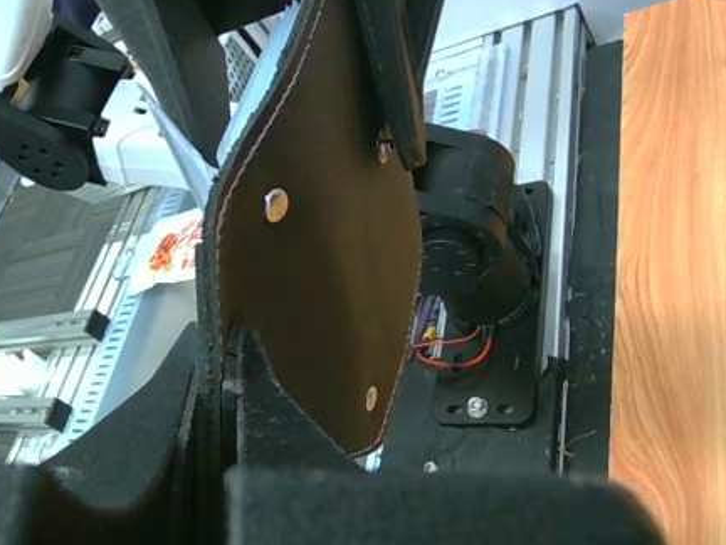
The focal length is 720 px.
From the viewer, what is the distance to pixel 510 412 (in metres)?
0.486

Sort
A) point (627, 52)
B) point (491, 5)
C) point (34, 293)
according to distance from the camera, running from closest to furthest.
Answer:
point (627, 52) < point (491, 5) < point (34, 293)

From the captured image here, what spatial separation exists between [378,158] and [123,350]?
0.637 m

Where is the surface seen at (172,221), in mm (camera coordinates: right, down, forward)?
(-227, -61, 836)

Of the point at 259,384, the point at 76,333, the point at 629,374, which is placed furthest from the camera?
the point at 76,333

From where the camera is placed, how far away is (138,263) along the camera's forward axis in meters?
0.824

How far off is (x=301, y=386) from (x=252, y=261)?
3.2cm

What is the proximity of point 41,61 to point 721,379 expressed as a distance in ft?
1.486

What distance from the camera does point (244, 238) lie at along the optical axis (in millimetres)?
131

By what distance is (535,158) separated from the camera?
0.612 meters

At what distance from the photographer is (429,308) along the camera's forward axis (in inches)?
22.19

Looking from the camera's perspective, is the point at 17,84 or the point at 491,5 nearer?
the point at 17,84

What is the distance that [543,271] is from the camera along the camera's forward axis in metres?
0.537

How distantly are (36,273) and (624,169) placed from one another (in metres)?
2.684

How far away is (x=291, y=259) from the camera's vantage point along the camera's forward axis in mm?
145

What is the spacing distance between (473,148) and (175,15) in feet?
0.924

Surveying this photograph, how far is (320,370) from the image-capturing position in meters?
0.157

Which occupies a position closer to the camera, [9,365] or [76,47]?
[76,47]

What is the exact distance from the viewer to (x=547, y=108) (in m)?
0.636

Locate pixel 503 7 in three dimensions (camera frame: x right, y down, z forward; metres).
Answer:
(0.130, -0.251, 0.702)

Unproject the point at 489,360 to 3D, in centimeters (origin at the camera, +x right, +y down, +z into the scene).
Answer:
(8.4, 6.0, 51.5)

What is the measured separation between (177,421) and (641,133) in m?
0.545
